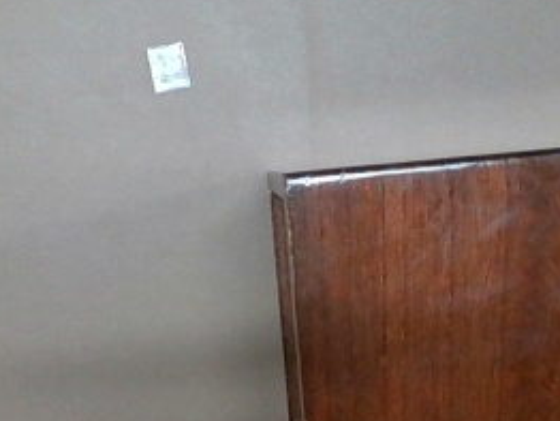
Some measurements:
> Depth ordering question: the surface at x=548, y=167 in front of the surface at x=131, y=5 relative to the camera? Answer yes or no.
yes
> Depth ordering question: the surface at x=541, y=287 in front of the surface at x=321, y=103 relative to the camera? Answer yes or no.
yes
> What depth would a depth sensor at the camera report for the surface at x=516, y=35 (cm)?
around 57.6 centimetres
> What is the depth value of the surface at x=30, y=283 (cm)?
around 56.4 centimetres
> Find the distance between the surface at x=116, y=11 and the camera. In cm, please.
around 56.0 centimetres
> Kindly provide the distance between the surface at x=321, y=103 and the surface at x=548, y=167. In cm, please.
around 22.7 centimetres
